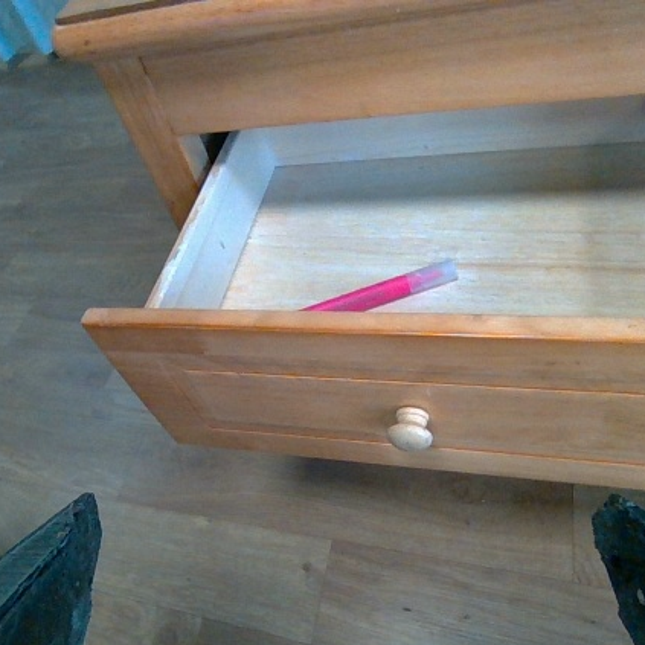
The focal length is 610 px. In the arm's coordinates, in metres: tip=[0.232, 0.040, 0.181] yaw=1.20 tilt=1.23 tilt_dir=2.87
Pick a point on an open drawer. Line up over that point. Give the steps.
Open drawer: pixel (439, 400)
Spot straight below the gripper: below the picture
Error right in the picture: about 0.025 m
Error up in the picture: about 0.149 m
Picture right, in the arm's axes = (cos(yaw), sin(yaw)) = (cos(1.20), sin(1.20)) = (0.362, 0.932)
Picture up, in the arm's axes = (-sin(yaw), cos(yaw)) = (-0.932, 0.362)
Move = error right * picture right + error up * picture up = 0.025 * (0.362, 0.932) + 0.149 * (-0.932, 0.362) = (-0.130, 0.077) m
Goal = tip + move = (0.232, 0.040) + (-0.130, 0.077) = (0.102, 0.117) m
Distance to move = sqrt((-0.130)^2 + 0.077^2) = 0.151 m
Lined up already (within 0.02 m)? 0.151 >= 0.02, so no
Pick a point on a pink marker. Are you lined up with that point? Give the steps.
Pink marker: pixel (381, 288)
Spot straight below the gripper: below the picture
Error right in the picture: about 0.001 m
Error up in the picture: about 0.274 m
Picture right, in the arm's axes = (cos(yaw), sin(yaw)) = (cos(1.20), sin(1.20)) = (0.362, 0.932)
Picture up, in the arm's axes = (-sin(yaw), cos(yaw)) = (-0.932, 0.362)
Move = error right * picture right + error up * picture up = 0.001 * (0.362, 0.932) + 0.274 * (-0.932, 0.362) = (-0.255, 0.100) m
Goal = tip + move = (0.232, 0.040) + (-0.255, 0.100) = (-0.023, 0.140) m
Distance to move = sqrt((-0.255)^2 + 0.100^2) = 0.274 m
Lined up (within 0.02 m)? 0.274 >= 0.02, so no
